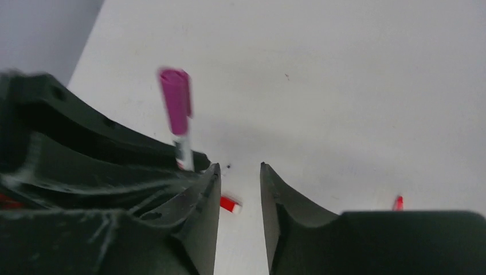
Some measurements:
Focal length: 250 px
<question>If the pink-red stub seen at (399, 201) were nudged slightly to the right in the image, would the gap between it and the magenta cap seen at (172, 77) in the photo shrink?</question>
<answer>no</answer>
<question>Of the statements the pink-red stub is nearer or the magenta cap seen at (172, 77) is nearer, regarding closeness to the lens, which one holds?</question>
<answer>the magenta cap is nearer</answer>
<question>The pink-red stub lands on which side, right or left, if the image is flipped side-to-side?</question>
<answer>left</answer>
<question>If the camera's far clipping plane were pulled steadily inward, which of the magenta cap seen at (172, 77) or the pink-red stub would get clipped first?</question>
<answer>the pink-red stub</answer>
